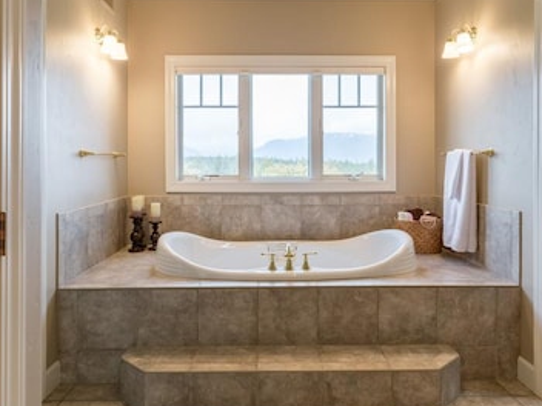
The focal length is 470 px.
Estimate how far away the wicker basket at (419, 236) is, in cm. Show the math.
Edge pixels: (393, 227), (442, 227)
True span ≈ 36.3 cm
Span in pixels = 442 − 393 = 49 px
Depth = focal length × true span / span in pixels = 470 × 36.3 / 49 = 348.2 cm
